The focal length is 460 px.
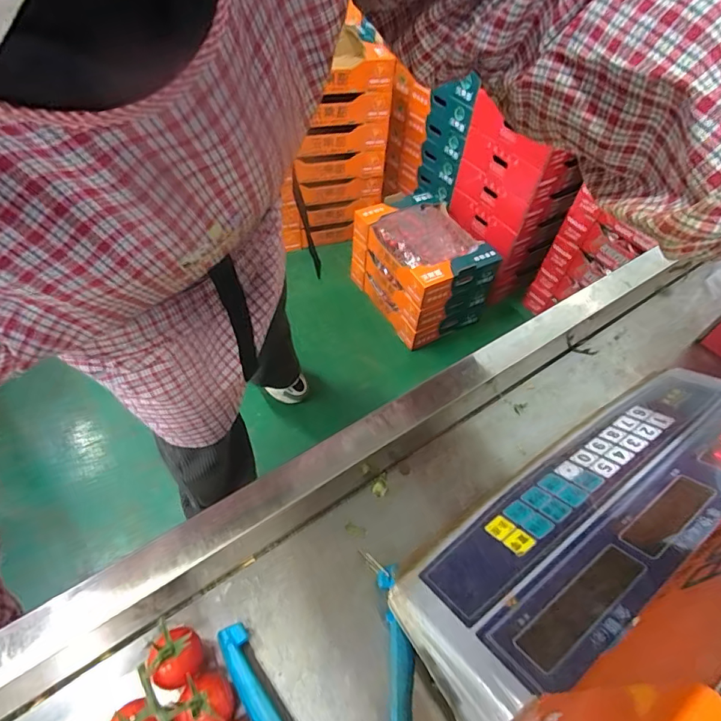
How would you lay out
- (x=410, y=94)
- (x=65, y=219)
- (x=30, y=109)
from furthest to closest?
(x=410, y=94) > (x=65, y=219) > (x=30, y=109)

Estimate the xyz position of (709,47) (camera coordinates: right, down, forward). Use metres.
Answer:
(0.135, -0.121, 0.177)

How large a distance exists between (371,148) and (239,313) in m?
1.088

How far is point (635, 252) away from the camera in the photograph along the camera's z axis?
3.795ft

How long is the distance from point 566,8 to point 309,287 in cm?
137.3

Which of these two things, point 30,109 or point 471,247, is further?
point 471,247

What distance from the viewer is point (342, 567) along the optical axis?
0.961ft

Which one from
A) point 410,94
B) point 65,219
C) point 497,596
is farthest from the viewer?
point 410,94

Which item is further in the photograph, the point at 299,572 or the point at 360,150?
the point at 360,150

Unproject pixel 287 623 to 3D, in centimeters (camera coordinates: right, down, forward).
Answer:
(-4.4, 15.7, 27.2)

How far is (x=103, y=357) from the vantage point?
524 mm

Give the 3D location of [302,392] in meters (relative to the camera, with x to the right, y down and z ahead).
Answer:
(-0.157, 0.085, 1.231)

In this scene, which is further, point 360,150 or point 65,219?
point 360,150

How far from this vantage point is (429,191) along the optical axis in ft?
4.998

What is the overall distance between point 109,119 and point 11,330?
110 mm

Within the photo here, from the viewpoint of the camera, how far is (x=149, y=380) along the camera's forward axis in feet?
1.872

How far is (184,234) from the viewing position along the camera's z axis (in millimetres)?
231

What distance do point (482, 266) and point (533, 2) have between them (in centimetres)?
107.4

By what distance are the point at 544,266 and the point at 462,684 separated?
4.522 ft

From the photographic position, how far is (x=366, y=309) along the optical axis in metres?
1.527

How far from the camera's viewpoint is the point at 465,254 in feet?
4.215

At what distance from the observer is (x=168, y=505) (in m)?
1.104

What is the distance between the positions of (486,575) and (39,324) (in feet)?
0.852
